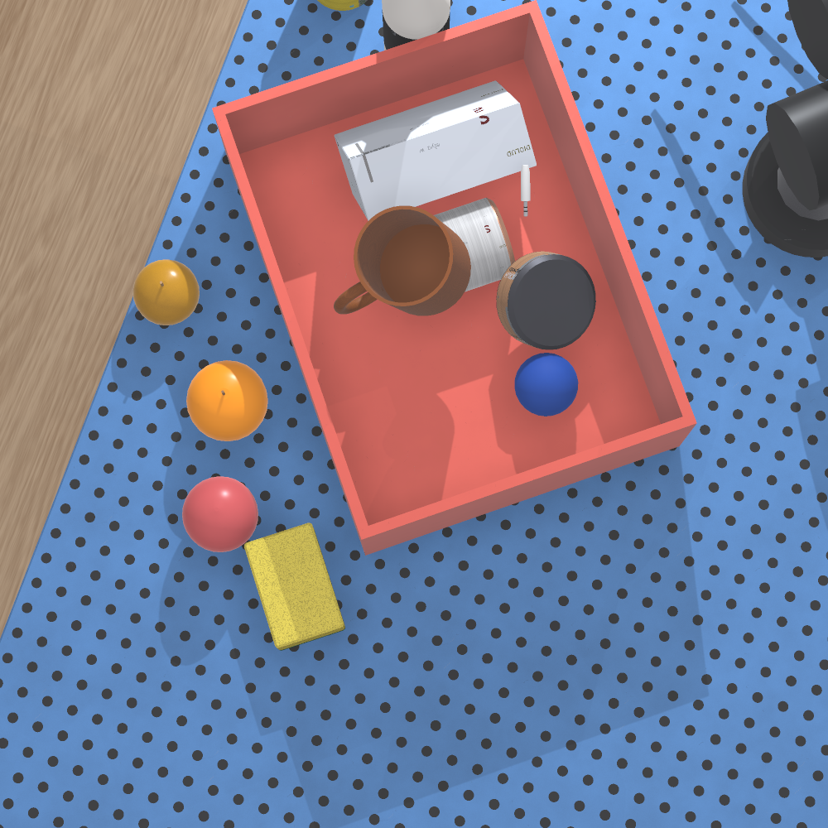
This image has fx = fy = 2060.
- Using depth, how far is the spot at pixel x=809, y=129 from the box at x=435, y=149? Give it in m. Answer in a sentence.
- Measured in 3D, the distance from the spot at pixel x=809, y=129 to the box at x=435, y=149 is 0.3 m.
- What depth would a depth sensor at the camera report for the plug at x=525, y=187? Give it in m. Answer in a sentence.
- From the viewpoint of this photo, the plug at x=525, y=187 is 1.8 m away.
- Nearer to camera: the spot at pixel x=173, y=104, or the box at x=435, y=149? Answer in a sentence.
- Between the spot at pixel x=173, y=104 and the box at x=435, y=149, the lens is nearest to the box at x=435, y=149.
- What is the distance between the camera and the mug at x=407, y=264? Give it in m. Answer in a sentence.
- The distance from the camera to the mug at x=407, y=264 is 1.8 m.
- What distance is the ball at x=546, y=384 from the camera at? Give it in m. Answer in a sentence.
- Measured from the camera, the ball at x=546, y=384 is 1.8 m away.
